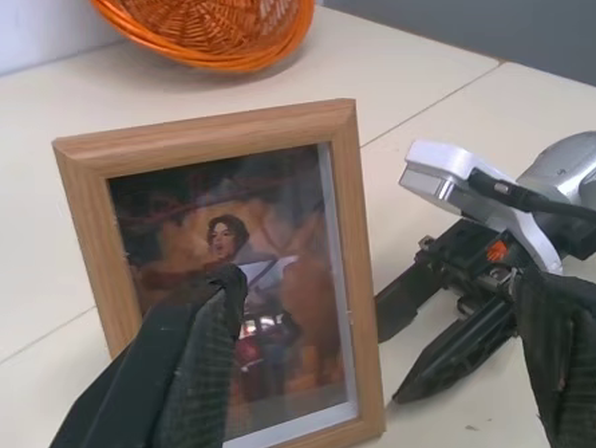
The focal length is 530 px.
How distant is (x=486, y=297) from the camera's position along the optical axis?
10.48 inches

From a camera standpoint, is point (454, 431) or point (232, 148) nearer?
point (232, 148)

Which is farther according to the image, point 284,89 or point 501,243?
point 284,89

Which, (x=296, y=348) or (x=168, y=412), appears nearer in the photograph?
(x=168, y=412)

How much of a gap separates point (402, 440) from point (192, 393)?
0.210m

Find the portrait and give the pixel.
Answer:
(289,232)

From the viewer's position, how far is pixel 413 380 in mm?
255

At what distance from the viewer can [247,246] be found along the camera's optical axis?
218 millimetres

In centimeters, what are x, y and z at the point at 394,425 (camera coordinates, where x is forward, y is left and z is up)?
(25.9, -4.8, -10.2)

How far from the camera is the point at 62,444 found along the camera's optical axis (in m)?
0.062

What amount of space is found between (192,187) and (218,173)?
0.037 feet

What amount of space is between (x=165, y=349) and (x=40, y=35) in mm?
608

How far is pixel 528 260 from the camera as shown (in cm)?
26.0

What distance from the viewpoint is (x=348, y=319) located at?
0.778ft

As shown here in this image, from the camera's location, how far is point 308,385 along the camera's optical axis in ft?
0.797

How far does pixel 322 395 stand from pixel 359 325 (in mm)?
40

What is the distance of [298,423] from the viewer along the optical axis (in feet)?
0.804

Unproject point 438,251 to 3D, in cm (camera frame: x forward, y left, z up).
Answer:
(28.5, -7.7, -1.5)
